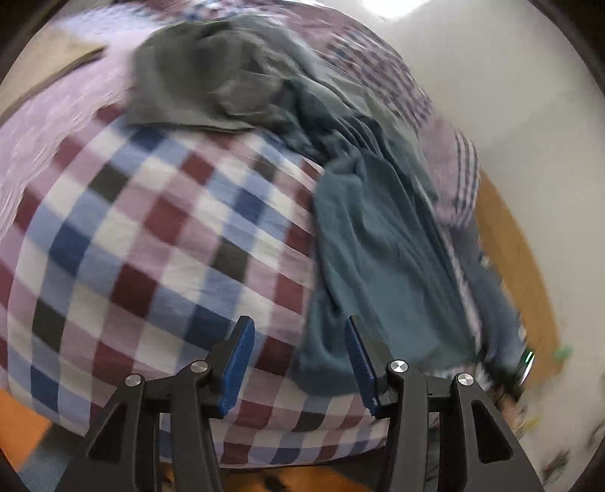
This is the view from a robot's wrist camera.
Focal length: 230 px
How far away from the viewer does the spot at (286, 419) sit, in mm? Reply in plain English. Relative to the camera, the spot at (286, 419) sits at a depth of 162 mm.
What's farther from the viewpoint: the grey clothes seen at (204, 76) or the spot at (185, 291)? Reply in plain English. Seen from the camera, of the grey clothes seen at (204, 76) and the spot at (185, 291) the further one is the grey clothes seen at (204, 76).
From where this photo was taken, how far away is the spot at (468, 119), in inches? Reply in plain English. The camera is separated from the spot at (468, 119) by 39.7 in.
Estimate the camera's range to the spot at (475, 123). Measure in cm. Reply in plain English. The spot at (475, 123) appears at a camera distance of 101.5 cm.
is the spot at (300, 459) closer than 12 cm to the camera No.
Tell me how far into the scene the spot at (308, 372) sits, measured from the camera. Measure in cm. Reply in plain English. Looking through the camera, the spot at (308, 372) is about 16.3 cm away.
